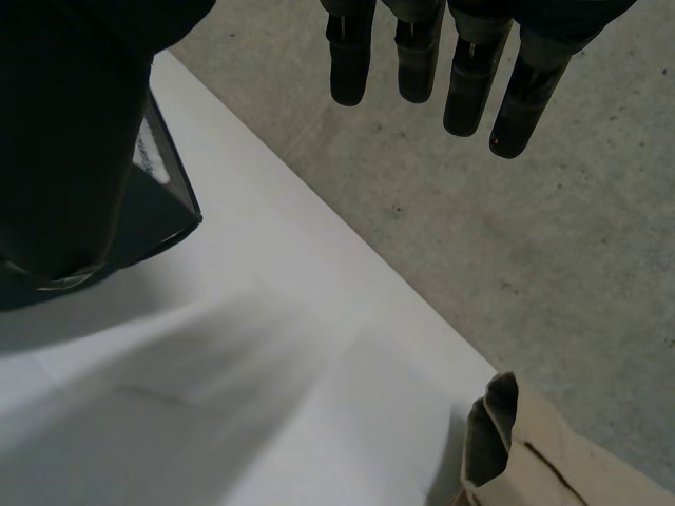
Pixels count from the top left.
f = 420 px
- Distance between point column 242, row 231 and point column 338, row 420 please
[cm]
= 20.6
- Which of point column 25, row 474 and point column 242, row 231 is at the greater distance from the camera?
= point column 242, row 231
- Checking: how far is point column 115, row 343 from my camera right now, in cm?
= 22.6
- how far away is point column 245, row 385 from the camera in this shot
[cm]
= 26.7
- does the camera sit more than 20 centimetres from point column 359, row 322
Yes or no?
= Yes.
